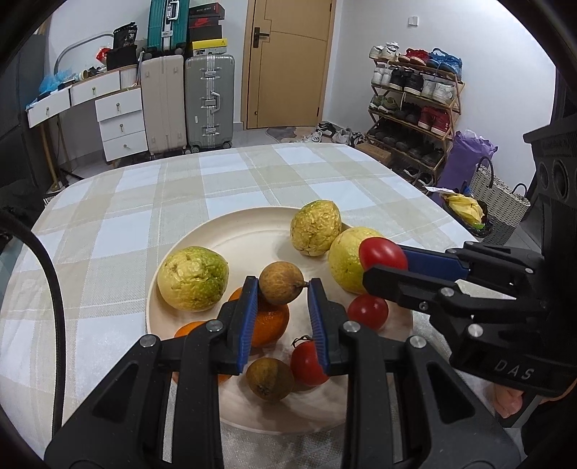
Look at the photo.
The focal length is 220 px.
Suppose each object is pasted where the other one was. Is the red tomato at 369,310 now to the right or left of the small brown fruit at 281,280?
left
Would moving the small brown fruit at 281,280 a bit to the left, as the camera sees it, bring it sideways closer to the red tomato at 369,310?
no
